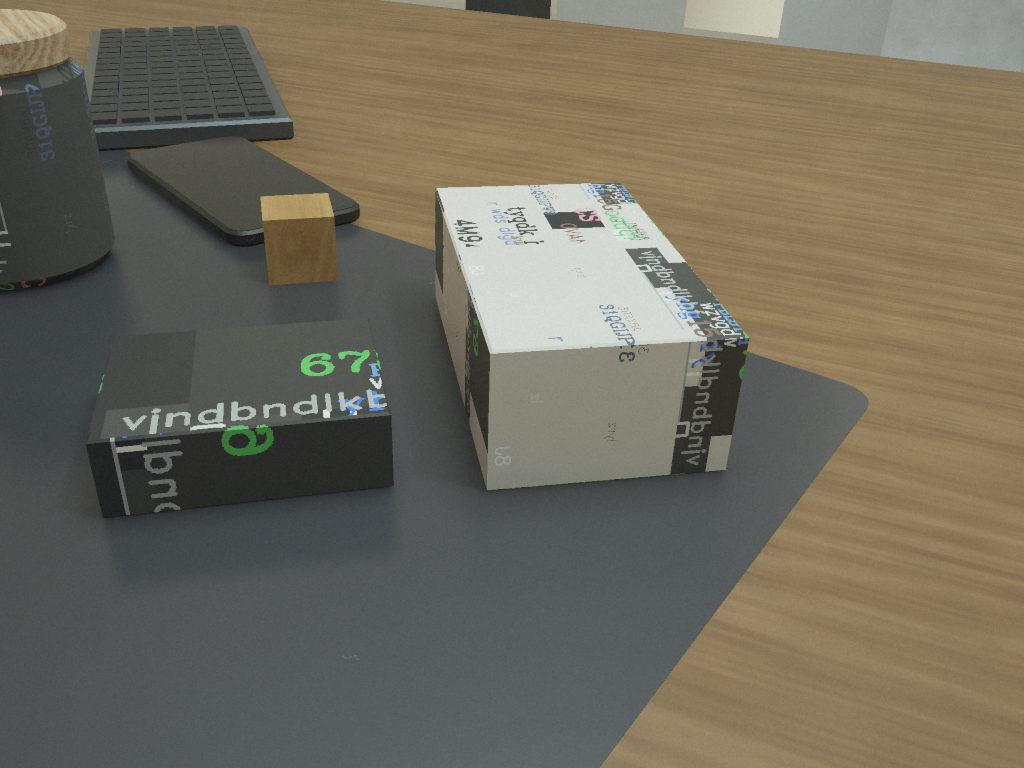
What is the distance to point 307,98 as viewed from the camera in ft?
2.32

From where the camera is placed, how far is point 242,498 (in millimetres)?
295

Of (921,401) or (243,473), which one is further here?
(921,401)

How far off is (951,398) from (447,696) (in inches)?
9.28

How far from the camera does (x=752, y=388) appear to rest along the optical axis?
14.45 inches

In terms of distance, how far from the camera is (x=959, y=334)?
0.41 metres

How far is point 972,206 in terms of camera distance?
553mm

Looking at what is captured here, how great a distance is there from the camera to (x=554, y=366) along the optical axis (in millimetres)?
286

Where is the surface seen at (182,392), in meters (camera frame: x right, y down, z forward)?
(-0.102, 0.003, 0.298)

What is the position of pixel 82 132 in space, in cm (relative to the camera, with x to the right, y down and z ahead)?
(-18.4, -10.8, 41.2)

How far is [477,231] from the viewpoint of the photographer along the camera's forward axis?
1.177ft

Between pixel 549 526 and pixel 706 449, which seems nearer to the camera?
pixel 549 526

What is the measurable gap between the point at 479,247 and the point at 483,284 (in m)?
0.03

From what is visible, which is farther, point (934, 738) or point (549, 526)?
point (549, 526)

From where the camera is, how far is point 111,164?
0.56 meters

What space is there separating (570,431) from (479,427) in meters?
0.03

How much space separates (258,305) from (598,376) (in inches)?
7.29
